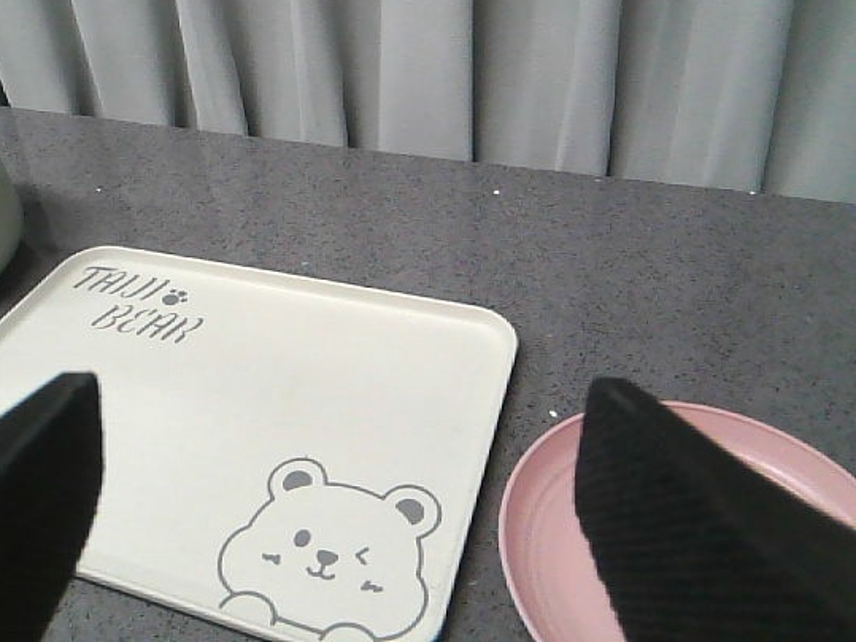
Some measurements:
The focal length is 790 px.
Along the tool's pointing axis, how far past the tip is the plate @ <561, 598>? Tell me briefly. -> 20.3 cm or so.
How far is the tray @ <300, 426> from me, looking through this camera? Tell me briefly. -> Roughly 50.5 cm.
For the plate @ <561, 598>, what's the left/right correction for the gripper? Tell me briefly. -> About 10.8 cm to the right, I think.
How far left or right should I steer the arm to line up with the tray @ <300, 426>? Tell me briefly. -> That's 2.7 cm to the left.
